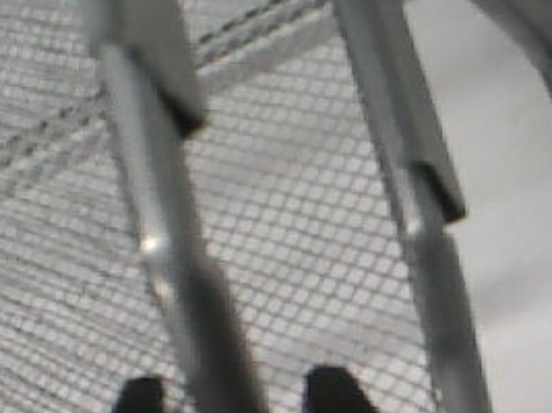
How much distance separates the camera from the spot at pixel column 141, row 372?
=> Approx. 10.2 inches.
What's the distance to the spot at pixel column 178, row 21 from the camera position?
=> Approx. 3.7 inches.
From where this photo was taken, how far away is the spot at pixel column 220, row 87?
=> Approx. 9.7 inches.
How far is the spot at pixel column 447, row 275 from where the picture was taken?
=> Approx. 5.5 inches.
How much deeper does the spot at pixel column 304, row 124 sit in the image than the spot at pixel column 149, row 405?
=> Approx. 5.0 inches.
